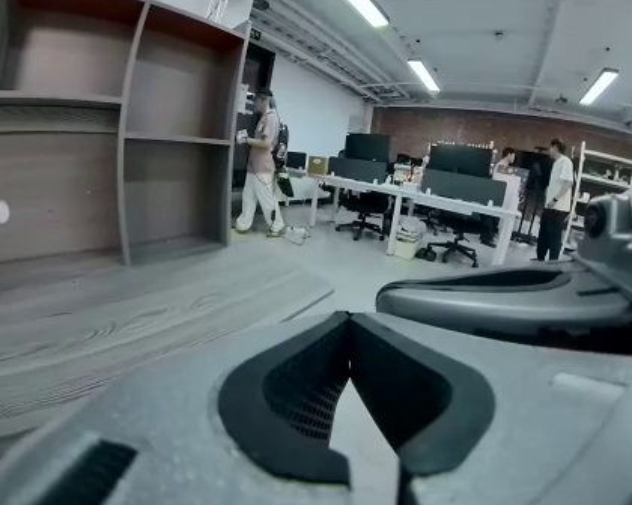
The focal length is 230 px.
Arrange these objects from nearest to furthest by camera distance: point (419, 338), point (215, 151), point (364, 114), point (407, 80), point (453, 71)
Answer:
1. point (419, 338)
2. point (215, 151)
3. point (453, 71)
4. point (407, 80)
5. point (364, 114)

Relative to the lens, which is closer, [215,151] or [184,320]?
[184,320]

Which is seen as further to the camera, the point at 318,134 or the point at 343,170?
the point at 318,134

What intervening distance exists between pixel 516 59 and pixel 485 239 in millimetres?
2960

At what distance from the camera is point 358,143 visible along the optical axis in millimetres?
2524

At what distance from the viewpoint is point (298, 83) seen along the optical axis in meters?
3.436

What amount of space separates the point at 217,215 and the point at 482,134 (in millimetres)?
5290

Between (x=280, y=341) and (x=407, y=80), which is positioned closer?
(x=280, y=341)

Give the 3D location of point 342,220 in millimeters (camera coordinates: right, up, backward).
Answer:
(436, 535, -3743)

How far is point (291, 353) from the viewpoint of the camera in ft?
0.262

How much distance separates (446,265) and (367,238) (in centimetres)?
110.8

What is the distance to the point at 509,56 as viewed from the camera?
5.614 feet

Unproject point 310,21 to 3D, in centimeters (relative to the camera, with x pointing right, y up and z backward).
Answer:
(-18.8, 293.4, -199.9)

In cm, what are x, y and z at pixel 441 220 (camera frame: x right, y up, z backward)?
(152.5, 35.1, -247.6)

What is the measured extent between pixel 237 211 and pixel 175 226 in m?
3.024

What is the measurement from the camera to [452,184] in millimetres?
1876

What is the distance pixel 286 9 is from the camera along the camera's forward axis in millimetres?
1743

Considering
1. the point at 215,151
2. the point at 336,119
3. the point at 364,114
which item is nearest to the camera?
the point at 215,151

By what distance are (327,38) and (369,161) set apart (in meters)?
2.061

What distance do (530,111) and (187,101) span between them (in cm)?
570.8

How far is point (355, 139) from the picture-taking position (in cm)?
253.6

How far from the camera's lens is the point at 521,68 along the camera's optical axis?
1.850 m

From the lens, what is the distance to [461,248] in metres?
2.524
